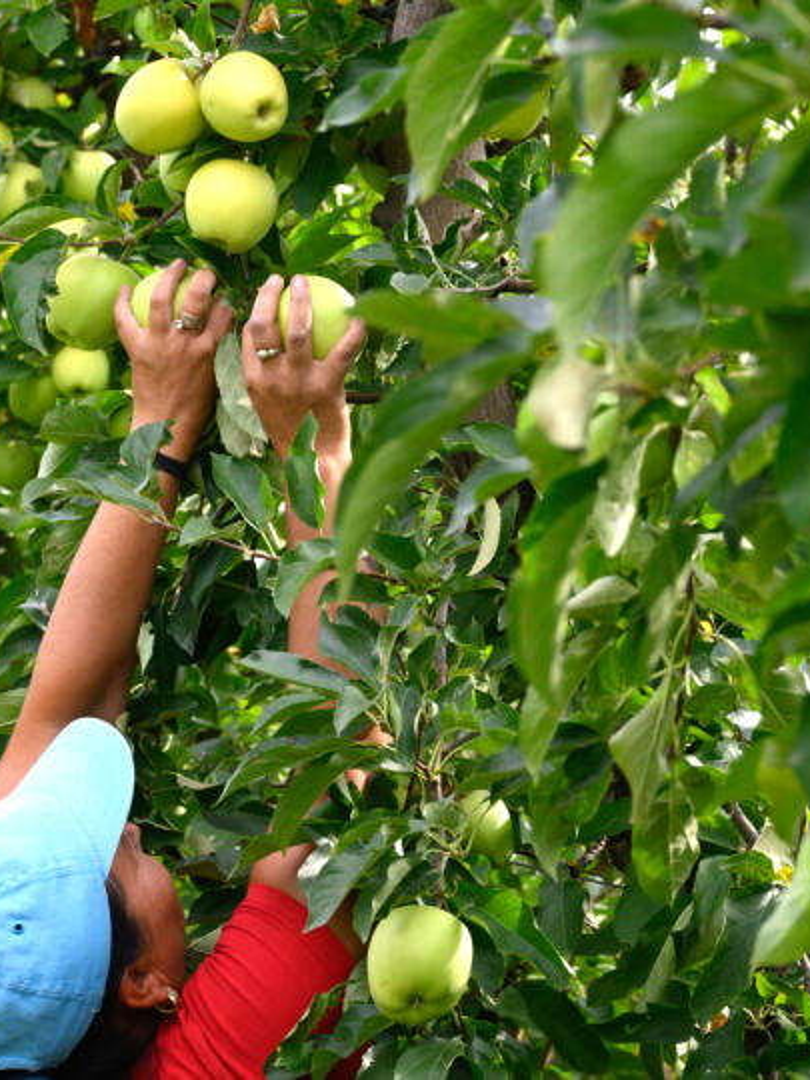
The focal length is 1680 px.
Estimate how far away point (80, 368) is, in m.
2.06
